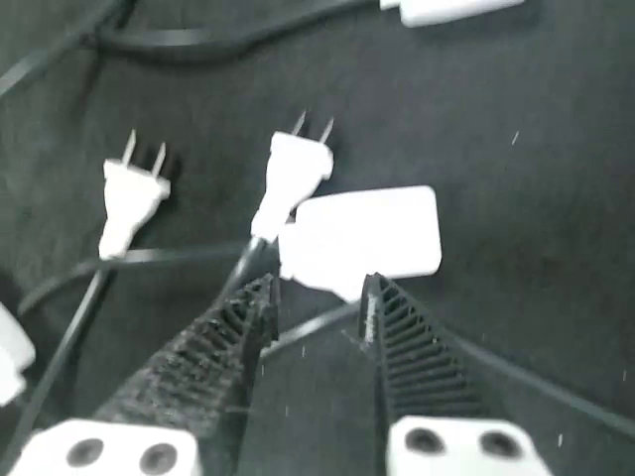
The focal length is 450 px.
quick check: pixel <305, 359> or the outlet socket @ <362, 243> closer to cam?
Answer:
The outlet socket @ <362, 243>
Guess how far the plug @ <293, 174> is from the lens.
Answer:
0.168 metres
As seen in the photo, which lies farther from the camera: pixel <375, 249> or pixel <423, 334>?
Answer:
Pixel <375, 249>
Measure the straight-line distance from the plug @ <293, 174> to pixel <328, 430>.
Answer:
0.109 metres
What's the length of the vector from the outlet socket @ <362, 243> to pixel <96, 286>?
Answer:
0.114 metres
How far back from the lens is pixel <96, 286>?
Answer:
0.191 metres
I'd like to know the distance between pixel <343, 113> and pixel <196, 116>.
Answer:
0.059 metres
